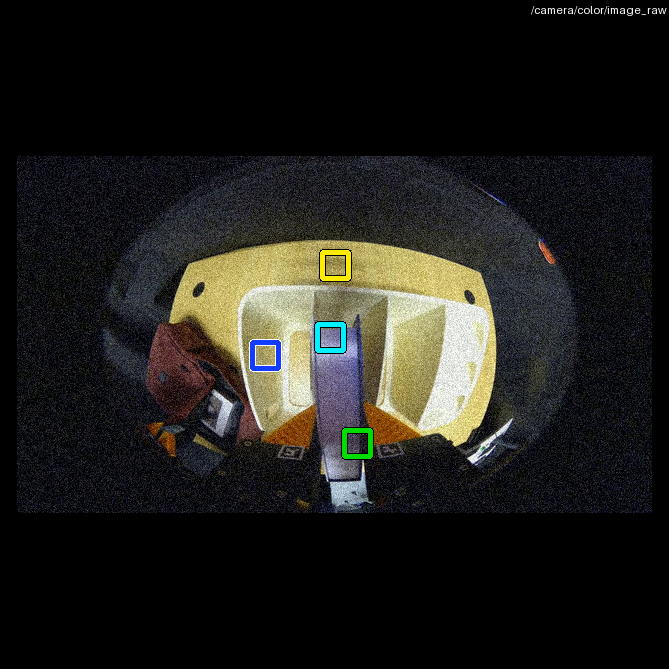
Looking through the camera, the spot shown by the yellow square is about 349 mm away.
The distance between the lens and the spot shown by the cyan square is 126 mm.
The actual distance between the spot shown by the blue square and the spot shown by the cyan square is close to 151 mm.
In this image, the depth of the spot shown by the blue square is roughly 230 mm.
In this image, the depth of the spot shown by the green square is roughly 105 mm.
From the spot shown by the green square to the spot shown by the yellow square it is 387 mm.
